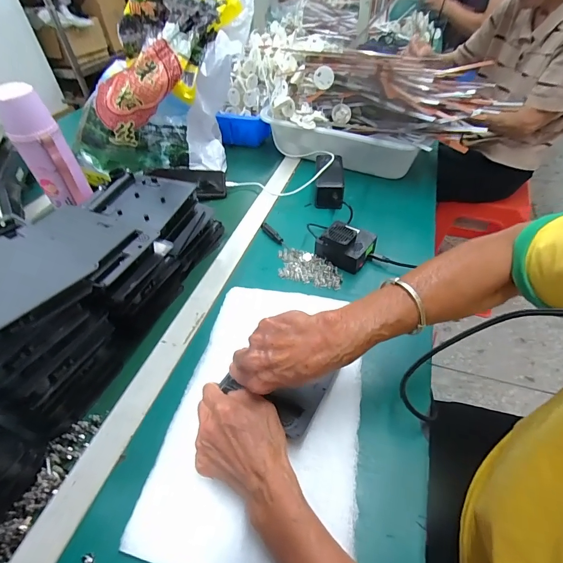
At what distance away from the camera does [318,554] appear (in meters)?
0.25

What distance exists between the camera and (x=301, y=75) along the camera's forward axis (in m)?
0.69

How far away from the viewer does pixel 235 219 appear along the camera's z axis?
0.75m

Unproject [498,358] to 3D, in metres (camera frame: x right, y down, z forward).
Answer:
(0.780, 0.277, 1.241)

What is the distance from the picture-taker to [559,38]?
849 mm

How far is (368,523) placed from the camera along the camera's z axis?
1.018 feet

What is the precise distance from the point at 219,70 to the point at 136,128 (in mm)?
194

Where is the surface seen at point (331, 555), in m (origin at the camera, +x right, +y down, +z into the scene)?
(0.037, 0.204, 0.257)

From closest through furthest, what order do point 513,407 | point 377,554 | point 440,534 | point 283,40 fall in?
point 377,554 → point 440,534 → point 283,40 → point 513,407

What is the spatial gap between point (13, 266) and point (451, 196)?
3.811ft

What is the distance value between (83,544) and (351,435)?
0.27m

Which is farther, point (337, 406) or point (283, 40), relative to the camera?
point (283, 40)

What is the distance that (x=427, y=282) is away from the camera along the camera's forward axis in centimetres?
32.5

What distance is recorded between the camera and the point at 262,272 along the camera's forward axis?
53.5 centimetres

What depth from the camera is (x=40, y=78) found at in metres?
1.83

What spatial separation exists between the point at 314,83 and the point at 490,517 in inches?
28.31

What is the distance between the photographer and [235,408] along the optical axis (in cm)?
32.6

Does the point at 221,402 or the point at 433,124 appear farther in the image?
the point at 433,124

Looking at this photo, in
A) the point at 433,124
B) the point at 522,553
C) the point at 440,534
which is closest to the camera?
the point at 522,553

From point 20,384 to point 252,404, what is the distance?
0.21 metres

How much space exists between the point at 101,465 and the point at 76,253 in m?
0.22

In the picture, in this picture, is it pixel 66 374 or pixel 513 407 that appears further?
pixel 513 407

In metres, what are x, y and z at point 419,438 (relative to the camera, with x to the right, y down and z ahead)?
(0.145, 0.165, 0.363)
